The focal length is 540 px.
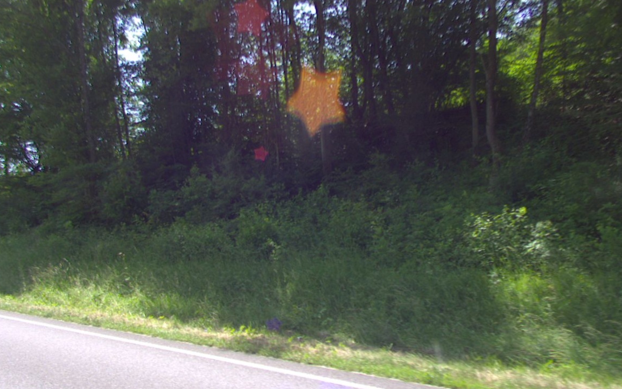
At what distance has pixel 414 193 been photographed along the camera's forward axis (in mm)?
18507

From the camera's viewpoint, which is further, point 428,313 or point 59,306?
point 59,306

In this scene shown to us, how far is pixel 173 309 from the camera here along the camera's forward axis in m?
11.0

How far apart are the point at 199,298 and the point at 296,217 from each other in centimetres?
575

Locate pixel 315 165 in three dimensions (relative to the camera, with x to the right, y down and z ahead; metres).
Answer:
(0.15, -1.14, 22.34)

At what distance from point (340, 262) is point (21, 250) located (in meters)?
15.4

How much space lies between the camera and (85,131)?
96.4ft

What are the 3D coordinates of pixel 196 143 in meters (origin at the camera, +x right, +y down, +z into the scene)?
(-7.08, -3.04, 32.88)

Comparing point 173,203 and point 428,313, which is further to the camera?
point 173,203

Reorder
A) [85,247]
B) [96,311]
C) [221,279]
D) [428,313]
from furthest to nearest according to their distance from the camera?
[85,247], [221,279], [96,311], [428,313]

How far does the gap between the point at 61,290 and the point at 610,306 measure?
12.5 meters

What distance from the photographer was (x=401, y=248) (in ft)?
41.1

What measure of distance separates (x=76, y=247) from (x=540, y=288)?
1689 cm

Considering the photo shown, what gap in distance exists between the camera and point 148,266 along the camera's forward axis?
54.5 feet

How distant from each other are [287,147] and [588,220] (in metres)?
15.7

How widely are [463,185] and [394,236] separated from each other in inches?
247

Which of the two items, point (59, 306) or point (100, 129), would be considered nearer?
point (59, 306)

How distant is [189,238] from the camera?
54.0ft

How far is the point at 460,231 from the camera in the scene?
1128 centimetres

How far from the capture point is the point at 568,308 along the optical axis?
8822mm

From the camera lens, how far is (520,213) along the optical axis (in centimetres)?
1295

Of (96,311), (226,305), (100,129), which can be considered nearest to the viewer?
(96,311)

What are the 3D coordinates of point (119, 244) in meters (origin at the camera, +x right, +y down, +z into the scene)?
(-7.61, 1.91, 20.72)
